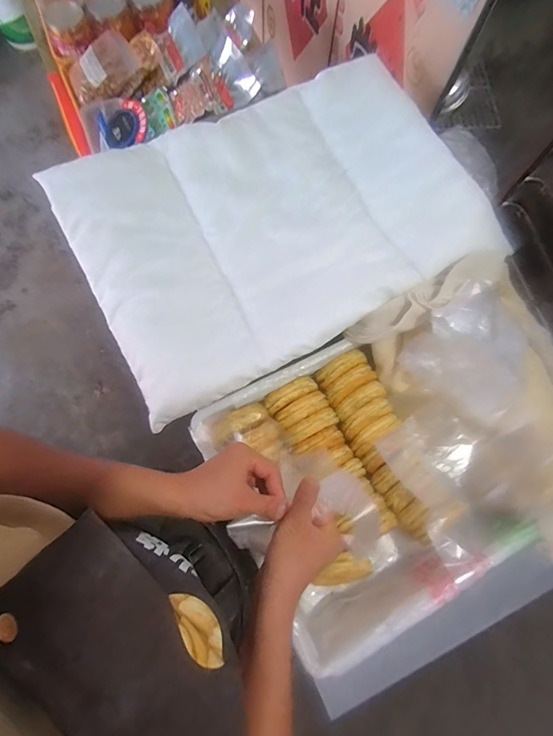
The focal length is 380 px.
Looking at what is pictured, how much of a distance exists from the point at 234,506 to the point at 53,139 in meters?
2.114

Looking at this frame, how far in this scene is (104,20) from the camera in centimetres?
101.3

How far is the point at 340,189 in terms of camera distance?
0.704m

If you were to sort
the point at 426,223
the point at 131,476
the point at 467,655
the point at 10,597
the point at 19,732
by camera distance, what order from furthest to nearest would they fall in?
the point at 467,655 → the point at 426,223 → the point at 131,476 → the point at 10,597 → the point at 19,732

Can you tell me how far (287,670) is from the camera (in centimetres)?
37.6

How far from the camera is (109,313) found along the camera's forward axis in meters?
0.643

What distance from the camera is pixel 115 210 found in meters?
0.662

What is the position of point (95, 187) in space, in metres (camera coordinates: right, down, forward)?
(-0.315, -0.314, 0.667)

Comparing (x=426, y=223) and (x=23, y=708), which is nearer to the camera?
(x=23, y=708)

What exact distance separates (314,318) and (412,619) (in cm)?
46.2

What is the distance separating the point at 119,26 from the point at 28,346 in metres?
1.211

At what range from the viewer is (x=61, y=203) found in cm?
66.6

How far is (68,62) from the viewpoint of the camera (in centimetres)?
102.4

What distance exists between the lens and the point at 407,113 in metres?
0.732

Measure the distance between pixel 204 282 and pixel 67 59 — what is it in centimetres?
88.6

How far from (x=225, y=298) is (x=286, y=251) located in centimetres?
13.5

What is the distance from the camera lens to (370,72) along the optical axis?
2.523 ft

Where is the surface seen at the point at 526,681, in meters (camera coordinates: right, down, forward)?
(0.914, 1.147, 1.403)

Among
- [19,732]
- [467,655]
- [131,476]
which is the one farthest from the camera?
[467,655]

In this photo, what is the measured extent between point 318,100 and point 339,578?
34.13 inches

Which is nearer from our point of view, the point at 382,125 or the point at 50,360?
the point at 382,125

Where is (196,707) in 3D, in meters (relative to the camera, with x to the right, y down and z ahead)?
(-0.059, 0.250, 0.282)

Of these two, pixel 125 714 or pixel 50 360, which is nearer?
pixel 125 714
